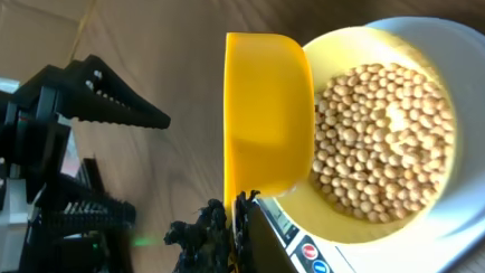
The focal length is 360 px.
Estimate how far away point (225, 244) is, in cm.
7.7
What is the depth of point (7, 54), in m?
0.879
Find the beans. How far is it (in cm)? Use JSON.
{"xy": [381, 141], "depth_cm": 21.1}
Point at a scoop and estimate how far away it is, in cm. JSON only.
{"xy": [264, 119], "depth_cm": 12.0}
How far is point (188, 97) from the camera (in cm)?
47.6
